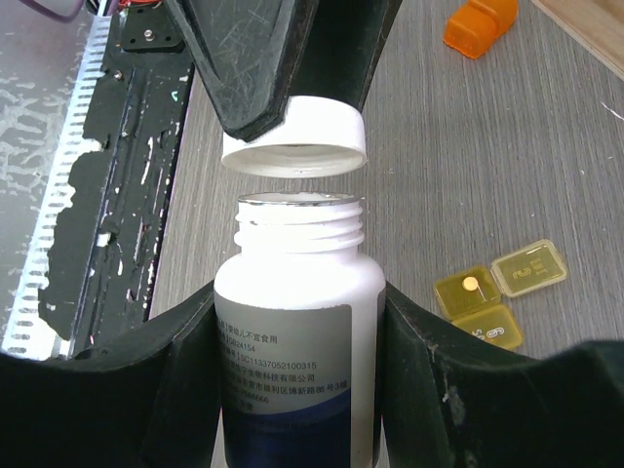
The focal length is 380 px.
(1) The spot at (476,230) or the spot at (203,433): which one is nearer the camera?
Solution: The spot at (203,433) is closer to the camera.
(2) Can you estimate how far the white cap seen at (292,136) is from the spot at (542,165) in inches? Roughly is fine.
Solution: Around 11 inches, point to point.
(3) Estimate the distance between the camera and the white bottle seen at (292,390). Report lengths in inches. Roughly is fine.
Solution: Depth: 4 inches.
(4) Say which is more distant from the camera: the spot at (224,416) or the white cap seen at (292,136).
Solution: The spot at (224,416) is the more distant one.
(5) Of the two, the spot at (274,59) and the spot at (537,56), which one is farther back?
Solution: The spot at (537,56) is more distant.
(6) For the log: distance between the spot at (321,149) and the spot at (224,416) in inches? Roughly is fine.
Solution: The distance is about 3 inches.
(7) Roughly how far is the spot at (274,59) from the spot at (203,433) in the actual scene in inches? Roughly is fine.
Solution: Straight line: 4 inches.
